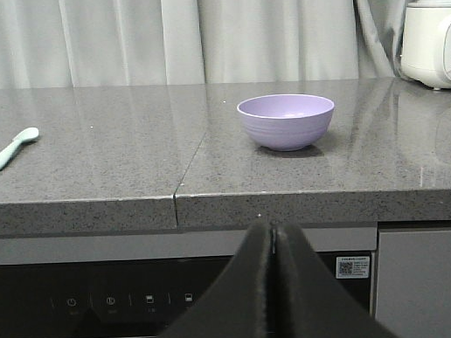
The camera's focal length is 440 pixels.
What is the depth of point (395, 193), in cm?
47.3
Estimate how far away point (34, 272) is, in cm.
52.0
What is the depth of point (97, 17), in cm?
104.3
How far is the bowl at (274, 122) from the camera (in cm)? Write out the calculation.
Real span: about 11.3 cm
Opposite edges: (242, 122), (329, 122)
Span in pixels = 329 - 242 = 87 px
Distance from the camera = focal length * real span / span in pixels = 440 * 11.3 / 87 = 57.1 cm
